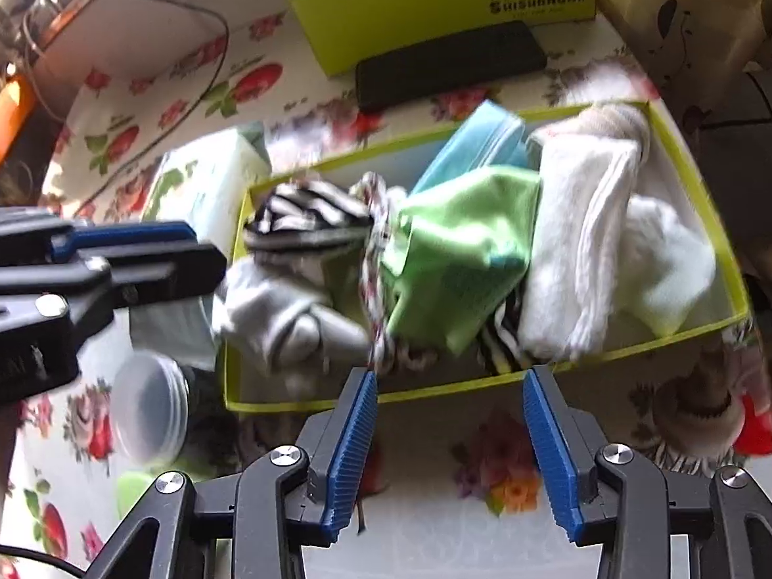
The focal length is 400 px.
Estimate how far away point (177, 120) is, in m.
0.391
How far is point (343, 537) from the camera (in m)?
0.183
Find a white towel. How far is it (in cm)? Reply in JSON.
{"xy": [588, 174], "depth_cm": 17.3}
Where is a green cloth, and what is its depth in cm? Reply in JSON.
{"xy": [456, 251], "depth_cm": 16.6}
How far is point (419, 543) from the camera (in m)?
0.177
